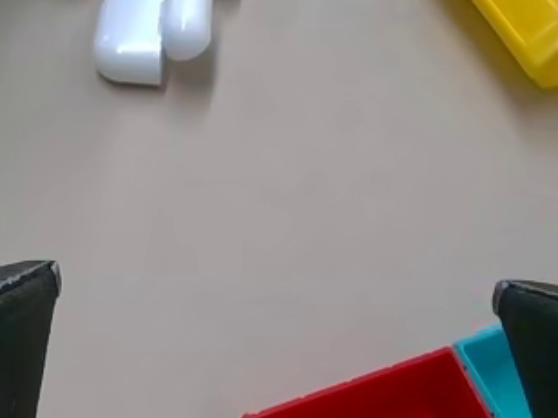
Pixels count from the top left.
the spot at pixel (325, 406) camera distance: 8.3 inches
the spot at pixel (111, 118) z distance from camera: 11.8 inches
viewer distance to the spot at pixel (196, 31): 11.7 inches
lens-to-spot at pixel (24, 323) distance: 3.2 inches
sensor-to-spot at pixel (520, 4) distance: 12.5 inches
